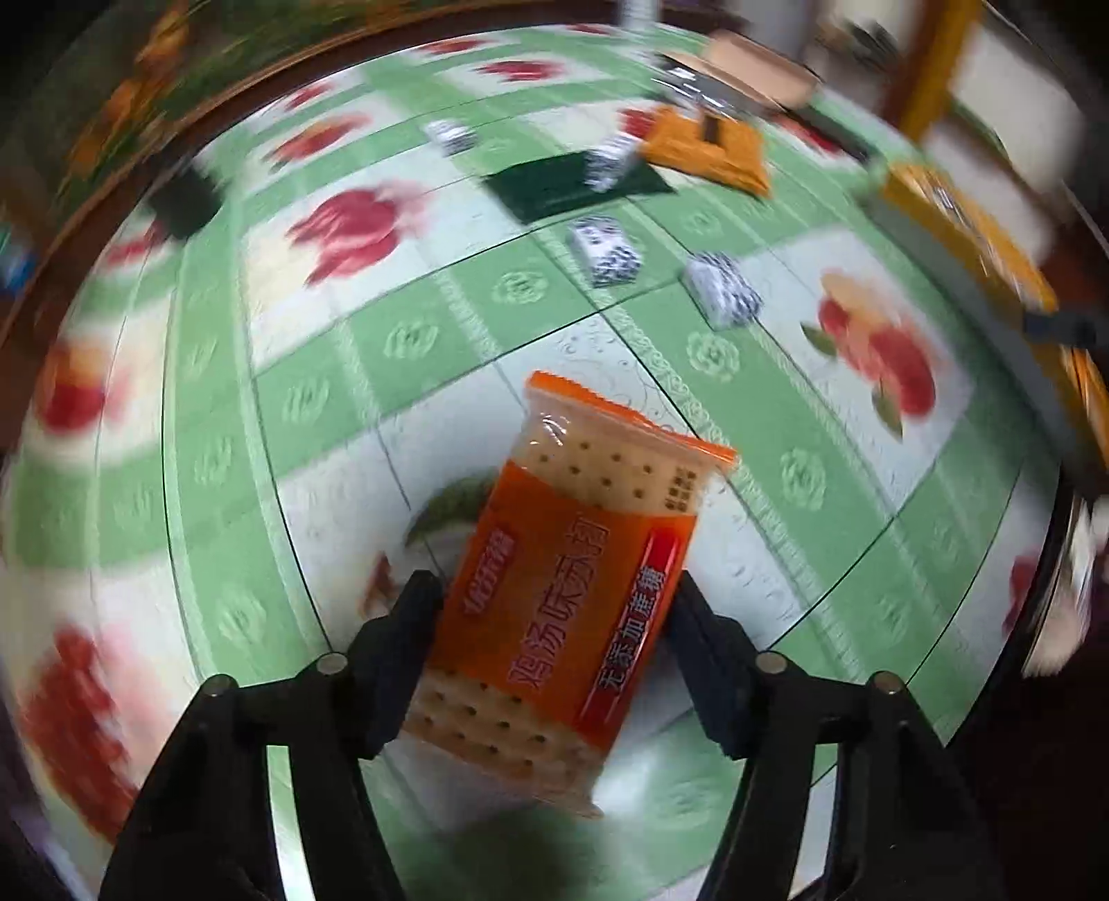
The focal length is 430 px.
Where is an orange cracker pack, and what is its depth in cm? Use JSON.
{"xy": [569, 590], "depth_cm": 10.4}
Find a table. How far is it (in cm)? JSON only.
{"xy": [832, 444], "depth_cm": 14.2}
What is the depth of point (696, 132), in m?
0.19
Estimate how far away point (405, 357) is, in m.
0.15
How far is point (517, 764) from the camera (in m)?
0.09
